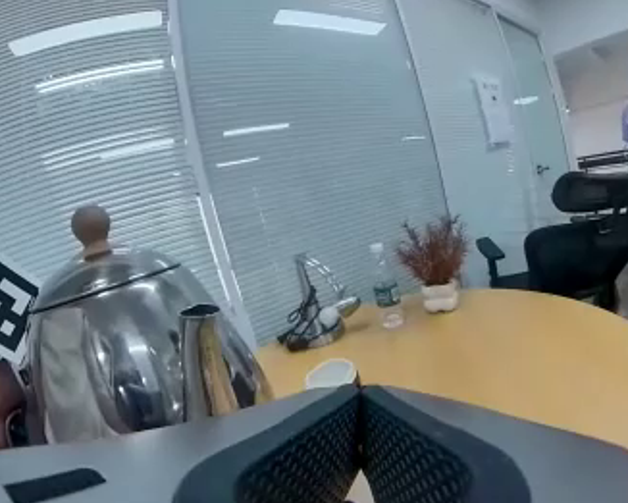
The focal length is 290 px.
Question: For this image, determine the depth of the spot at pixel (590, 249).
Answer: The photo places the spot at pixel (590, 249) at a depth of 66.7 cm.

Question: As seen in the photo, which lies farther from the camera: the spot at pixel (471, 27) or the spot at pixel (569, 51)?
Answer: As for the spot at pixel (471, 27) and the spot at pixel (569, 51), the farther away is the spot at pixel (569, 51).

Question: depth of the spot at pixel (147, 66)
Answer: Seen from the camera, the spot at pixel (147, 66) lies at a depth of 82.0 cm.

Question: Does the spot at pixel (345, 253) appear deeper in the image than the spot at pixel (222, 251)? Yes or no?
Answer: yes

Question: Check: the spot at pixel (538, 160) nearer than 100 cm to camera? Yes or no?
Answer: no

